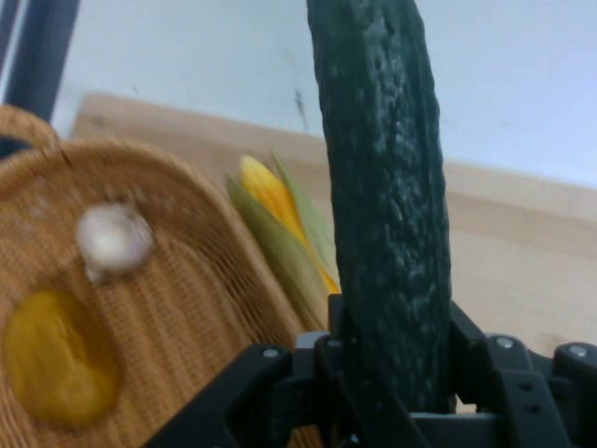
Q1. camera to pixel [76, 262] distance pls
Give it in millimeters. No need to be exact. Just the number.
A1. 398

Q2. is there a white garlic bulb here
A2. yes

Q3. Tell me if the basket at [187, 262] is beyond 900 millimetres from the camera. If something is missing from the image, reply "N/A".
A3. no

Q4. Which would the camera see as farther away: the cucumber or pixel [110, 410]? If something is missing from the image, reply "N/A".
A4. pixel [110, 410]

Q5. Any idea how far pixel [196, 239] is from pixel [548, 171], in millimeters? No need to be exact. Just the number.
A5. 232

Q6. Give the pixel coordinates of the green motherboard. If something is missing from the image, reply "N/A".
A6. N/A

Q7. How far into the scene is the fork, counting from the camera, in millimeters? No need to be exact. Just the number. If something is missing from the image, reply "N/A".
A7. N/A

